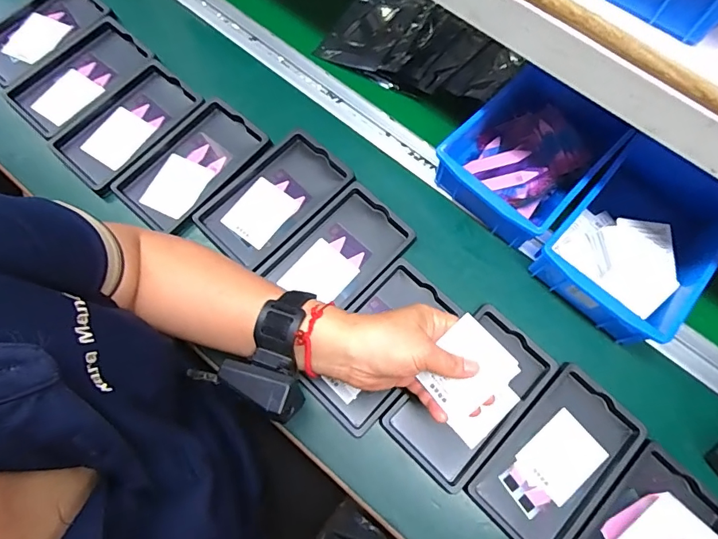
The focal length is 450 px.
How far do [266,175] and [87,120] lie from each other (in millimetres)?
215

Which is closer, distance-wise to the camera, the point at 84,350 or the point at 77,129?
the point at 84,350

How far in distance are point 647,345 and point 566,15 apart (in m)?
0.33

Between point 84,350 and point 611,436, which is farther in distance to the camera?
point 611,436

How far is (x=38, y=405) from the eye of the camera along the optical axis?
0.661ft

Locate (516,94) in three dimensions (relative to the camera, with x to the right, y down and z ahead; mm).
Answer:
(179, -198, 510)

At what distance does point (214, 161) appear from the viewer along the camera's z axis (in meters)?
0.51

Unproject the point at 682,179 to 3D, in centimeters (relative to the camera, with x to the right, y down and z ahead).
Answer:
(33.4, -9.3, 46.6)

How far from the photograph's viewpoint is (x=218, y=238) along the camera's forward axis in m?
0.48

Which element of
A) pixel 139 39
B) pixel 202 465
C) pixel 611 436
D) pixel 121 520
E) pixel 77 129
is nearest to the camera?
pixel 121 520

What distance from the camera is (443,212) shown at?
19.62 inches

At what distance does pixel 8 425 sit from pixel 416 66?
20.10 inches

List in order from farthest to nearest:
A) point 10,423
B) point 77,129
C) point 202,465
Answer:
point 77,129 > point 202,465 > point 10,423

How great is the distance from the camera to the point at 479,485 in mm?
404

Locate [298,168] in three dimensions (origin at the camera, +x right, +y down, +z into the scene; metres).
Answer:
(-0.068, -0.114, 0.509)

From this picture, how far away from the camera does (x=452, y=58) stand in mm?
538

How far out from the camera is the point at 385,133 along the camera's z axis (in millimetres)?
534

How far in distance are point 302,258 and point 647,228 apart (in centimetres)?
35.0

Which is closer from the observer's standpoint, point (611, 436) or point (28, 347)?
point (28, 347)

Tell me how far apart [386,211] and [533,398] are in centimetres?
23.6

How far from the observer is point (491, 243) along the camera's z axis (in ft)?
1.58

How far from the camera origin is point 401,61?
0.53 m

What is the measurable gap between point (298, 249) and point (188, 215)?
121 millimetres
